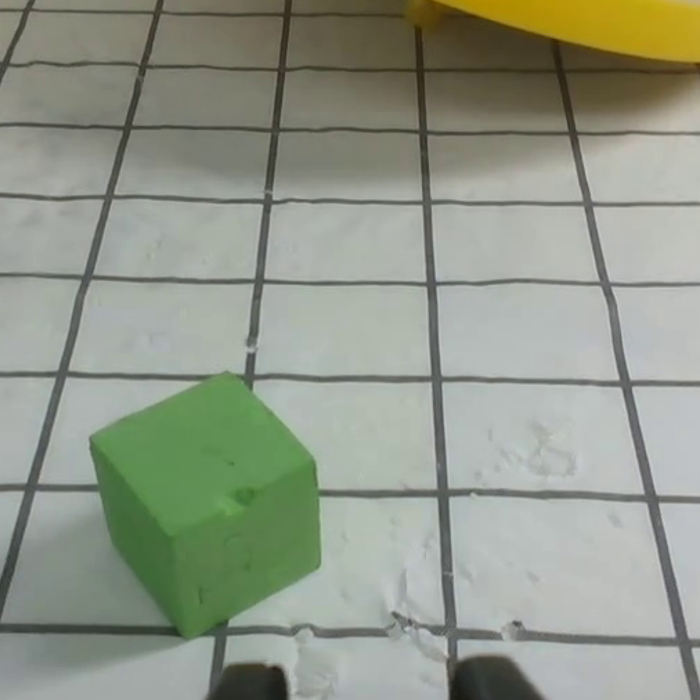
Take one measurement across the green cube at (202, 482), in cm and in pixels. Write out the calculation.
True span ~ 4.6 cm
Opposite edges: (158, 404), (266, 595)
Span in the image = sqrt((266 - 158)**2 + (595 - 404)**2) = 219 px
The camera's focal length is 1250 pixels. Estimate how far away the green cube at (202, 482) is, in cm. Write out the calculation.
Distance from the camera = focal length * true span / span in the image = 1250 * 4.6 / 219 = 26.3 cm
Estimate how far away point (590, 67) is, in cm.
43.0
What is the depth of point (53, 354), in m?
0.33
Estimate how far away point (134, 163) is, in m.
0.39
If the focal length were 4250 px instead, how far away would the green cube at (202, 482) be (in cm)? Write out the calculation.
Distance from the camera = focal length * true span / span in the image = 4250 * 4.6 / 219 = 89.3 cm
